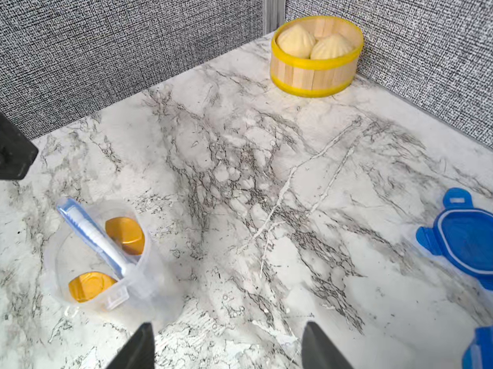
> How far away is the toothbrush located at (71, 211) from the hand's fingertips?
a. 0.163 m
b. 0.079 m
a. 0.163 m
